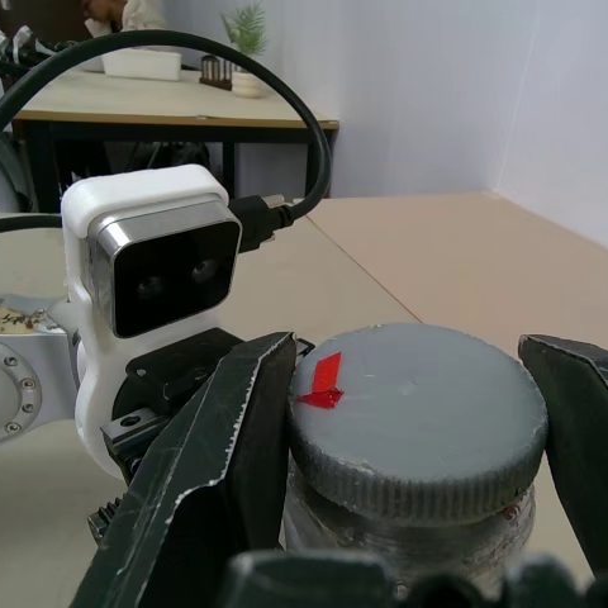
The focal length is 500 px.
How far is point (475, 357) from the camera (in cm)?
9.8
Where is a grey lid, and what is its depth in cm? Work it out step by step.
Pixel: (432, 437)
Edge pixels: (291, 424), (546, 424)
Span in the image = 546 − 291 = 255 px
True span ≈ 4.2 cm
Distance = focal length × true span ÷ span in the image = 500 × 4.2 ÷ 255 = 8.2 cm
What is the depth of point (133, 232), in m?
0.138
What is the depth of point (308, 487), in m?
0.084
